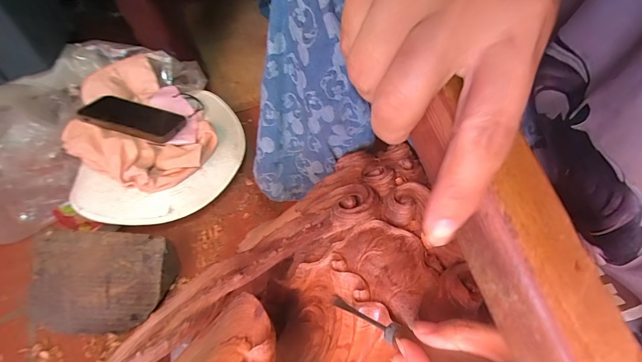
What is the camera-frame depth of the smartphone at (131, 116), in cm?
59.0
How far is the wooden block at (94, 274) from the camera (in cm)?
50.9
